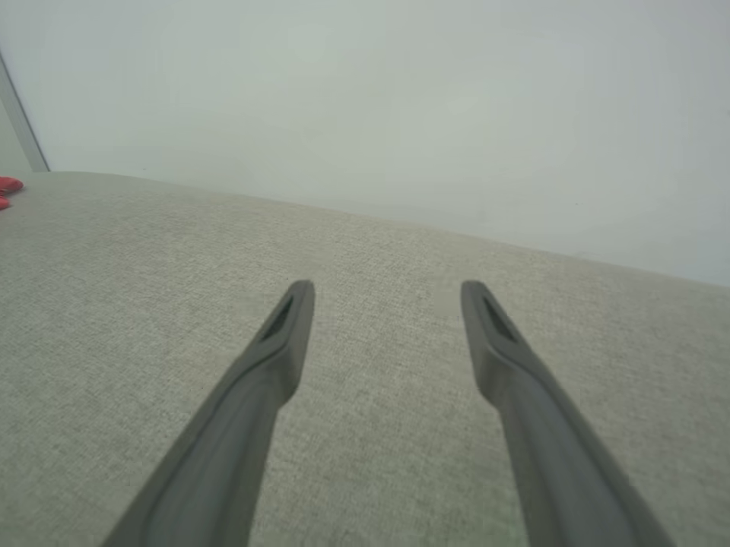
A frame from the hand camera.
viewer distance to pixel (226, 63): 0.544m
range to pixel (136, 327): 0.203m
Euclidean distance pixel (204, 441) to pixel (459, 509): 0.096m
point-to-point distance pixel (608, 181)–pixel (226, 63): 0.542m
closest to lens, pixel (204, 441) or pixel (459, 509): Pixel (204, 441)
